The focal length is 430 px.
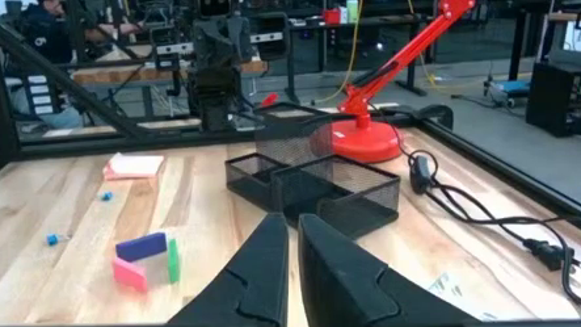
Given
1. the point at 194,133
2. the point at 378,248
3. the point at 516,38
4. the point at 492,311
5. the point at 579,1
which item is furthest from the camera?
the point at 516,38

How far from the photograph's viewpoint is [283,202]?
19.24 inches

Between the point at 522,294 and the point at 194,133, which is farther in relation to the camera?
the point at 194,133

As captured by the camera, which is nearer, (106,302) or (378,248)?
(106,302)

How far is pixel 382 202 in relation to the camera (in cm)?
46.8

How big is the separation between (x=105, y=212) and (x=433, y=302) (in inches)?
20.37

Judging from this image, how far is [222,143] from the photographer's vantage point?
29.19 inches

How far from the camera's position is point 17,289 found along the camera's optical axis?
37.4 centimetres

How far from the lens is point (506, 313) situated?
345 mm

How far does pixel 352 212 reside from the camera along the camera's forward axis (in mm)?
439

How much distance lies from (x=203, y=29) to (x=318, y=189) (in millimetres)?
258

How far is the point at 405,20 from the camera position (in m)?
4.20

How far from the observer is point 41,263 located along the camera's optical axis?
414 millimetres

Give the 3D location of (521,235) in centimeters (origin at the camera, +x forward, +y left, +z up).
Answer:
(44.5, -23.2, -7.3)

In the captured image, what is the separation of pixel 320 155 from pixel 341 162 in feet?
0.09

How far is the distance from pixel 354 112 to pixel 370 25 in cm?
372.7

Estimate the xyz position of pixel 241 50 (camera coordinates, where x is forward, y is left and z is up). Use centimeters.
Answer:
(55.2, 6.4, 14.8)

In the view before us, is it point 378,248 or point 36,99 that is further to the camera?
point 36,99

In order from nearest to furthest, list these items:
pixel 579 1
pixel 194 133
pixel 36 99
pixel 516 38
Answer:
pixel 194 133
pixel 36 99
pixel 579 1
pixel 516 38

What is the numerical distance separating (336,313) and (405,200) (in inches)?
18.73

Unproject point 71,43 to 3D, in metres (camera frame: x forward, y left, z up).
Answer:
(1.791, 0.965, 0.526)

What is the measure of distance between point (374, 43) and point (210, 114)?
4.11 meters

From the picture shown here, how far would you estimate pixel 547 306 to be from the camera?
1.153ft
